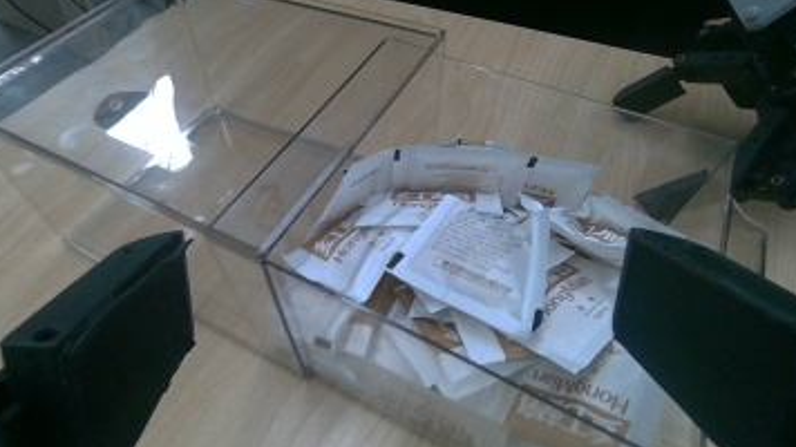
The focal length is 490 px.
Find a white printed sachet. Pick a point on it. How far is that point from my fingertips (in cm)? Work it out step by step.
Where the fingertips would meet: pixel (392, 255), depth ≈ 11.4 cm
White printed sachet: pixel (470, 258), depth ≈ 19.9 cm
Forward = object depth - fingertip depth = 19.9 - 11.4 = 8.5 cm
Right of the fingertips ≈ 3.9 cm
Down from the fingertips ≈ 0.7 cm
Distance = √(forward² + right² + down²) = √(8.5² + 3.9² + 0.7²) = 9.4 cm
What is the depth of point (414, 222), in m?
0.23
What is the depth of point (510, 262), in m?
0.19
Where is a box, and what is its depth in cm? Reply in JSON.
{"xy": [188, 117], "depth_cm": 37.7}
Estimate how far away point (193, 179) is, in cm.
34.0
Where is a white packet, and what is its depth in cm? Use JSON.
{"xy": [595, 226], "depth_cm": 22.3}
